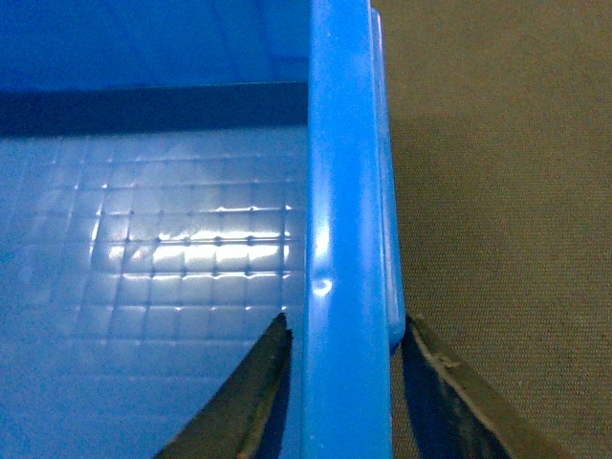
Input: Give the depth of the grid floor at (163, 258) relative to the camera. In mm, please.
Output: 246
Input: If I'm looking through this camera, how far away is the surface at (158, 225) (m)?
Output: 0.256
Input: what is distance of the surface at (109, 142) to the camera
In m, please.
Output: 0.284
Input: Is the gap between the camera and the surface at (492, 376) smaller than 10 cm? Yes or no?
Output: No
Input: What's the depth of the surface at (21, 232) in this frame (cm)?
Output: 26.1
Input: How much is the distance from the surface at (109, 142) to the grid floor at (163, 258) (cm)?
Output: 10.8
